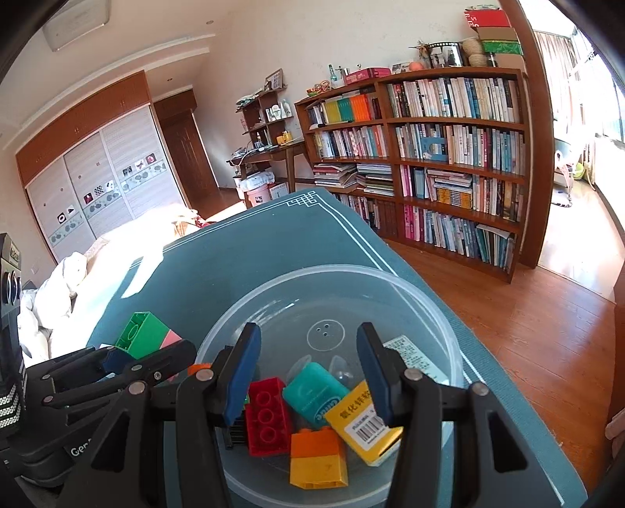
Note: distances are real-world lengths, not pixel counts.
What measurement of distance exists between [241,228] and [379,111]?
123.7 cm

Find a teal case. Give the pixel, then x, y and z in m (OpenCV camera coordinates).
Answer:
(315, 393), at (0.006, 0.091, 0.157)

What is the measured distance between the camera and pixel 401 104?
1.03m

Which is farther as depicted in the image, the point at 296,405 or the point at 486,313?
the point at 486,313

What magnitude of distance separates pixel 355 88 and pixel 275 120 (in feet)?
3.47

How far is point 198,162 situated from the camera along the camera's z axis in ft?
14.36

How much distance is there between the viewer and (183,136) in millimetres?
3949

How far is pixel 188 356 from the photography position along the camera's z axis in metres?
0.13

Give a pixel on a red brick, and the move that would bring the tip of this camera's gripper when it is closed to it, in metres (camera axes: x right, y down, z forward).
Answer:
(268, 418), offset (-0.031, 0.080, 0.028)

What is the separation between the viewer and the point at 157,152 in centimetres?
256.8

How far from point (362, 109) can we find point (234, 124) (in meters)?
2.38

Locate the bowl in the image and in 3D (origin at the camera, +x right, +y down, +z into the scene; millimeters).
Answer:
(426, 303), at (99, 29, 181)

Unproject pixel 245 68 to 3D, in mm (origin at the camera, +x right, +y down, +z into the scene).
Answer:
(-717, -2328, 2020)

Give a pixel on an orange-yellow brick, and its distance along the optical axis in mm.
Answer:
[318,457], 114 mm

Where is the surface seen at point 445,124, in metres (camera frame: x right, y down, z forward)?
(0.703, -0.732, 0.916)

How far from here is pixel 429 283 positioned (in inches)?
47.61

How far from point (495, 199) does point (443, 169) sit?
33.3 cm

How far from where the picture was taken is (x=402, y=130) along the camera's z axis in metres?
1.13

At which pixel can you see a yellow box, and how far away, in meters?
[363, 422], 0.109 meters

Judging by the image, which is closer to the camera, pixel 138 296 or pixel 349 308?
pixel 349 308

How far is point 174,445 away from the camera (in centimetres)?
15.5

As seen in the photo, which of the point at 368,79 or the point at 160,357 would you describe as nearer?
the point at 160,357
